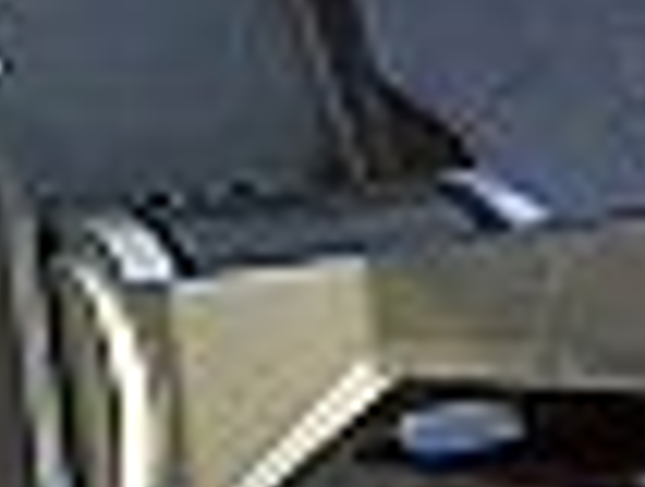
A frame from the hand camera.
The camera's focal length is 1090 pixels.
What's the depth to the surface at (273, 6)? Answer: Approx. 54.0 cm
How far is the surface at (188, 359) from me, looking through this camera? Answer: Approx. 32.0 cm
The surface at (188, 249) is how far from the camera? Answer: Approx. 35.7 cm
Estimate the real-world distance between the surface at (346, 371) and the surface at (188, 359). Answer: Approx. 5.8 cm
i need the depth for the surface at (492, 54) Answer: Approx. 56.3 cm
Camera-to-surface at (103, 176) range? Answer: Approx. 46.2 cm
